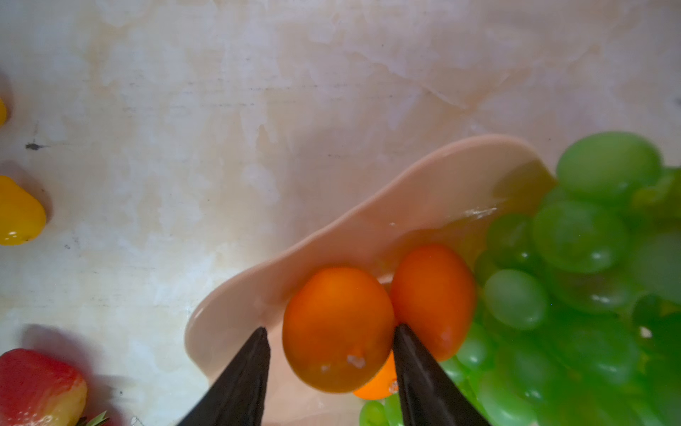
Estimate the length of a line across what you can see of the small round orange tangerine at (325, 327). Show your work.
Physical span ≈ 4.1 cm
Edge pixels: (283, 322), (392, 336)
Apparent span = sqrt((392 - 283)^2 + (336 - 322)^2) = 110 px
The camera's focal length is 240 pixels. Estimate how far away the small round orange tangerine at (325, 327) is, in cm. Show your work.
Distance = focal length * physical span / apparent span = 240 * 4.1 / 110 = 8.9 cm
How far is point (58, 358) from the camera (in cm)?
16.2
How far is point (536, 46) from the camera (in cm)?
12.7
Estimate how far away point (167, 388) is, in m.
0.16
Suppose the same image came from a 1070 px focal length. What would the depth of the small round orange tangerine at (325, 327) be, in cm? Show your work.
Distance = focal length * physical span / apparent span = 1070 * 4.1 / 110 = 39.9 cm
